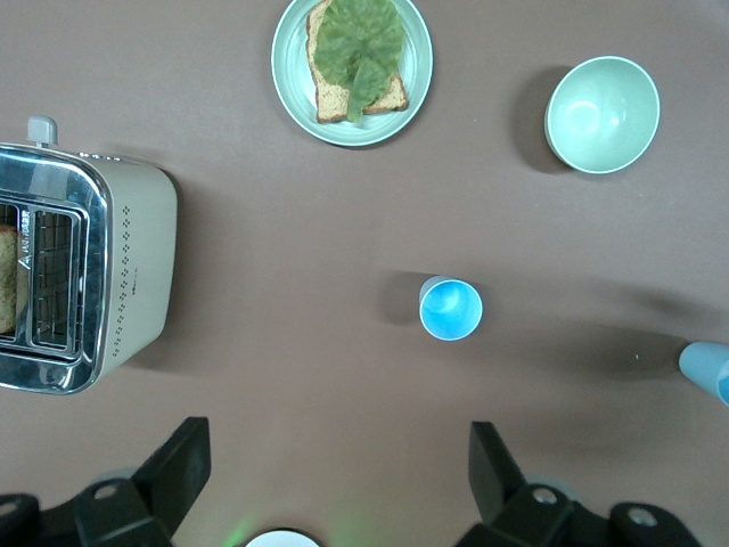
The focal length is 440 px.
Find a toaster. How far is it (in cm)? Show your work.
Pixel: (89, 219)
Endpoints: (88, 154), (88, 386)
Size in pixels = 386 − 154 = 232 px
Actual size ≈ 24.5 cm
Distance from the camera = focal length × actual size ÷ size in pixels = 440 × 24.5 ÷ 232 = 46.5 cm
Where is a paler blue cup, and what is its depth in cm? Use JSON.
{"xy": [451, 307], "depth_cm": 61.7}
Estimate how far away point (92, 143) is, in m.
0.580
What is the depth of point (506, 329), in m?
0.636
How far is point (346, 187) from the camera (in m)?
0.595
